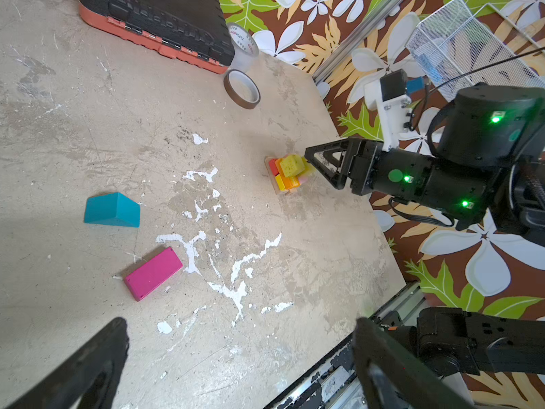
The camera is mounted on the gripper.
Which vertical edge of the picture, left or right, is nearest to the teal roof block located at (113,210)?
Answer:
left
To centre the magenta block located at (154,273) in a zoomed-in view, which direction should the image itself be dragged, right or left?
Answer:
right
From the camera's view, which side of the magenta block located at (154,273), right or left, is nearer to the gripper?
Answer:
right
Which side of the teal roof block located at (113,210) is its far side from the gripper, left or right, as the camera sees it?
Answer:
left
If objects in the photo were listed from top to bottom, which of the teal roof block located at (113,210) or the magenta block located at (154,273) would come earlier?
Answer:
the teal roof block
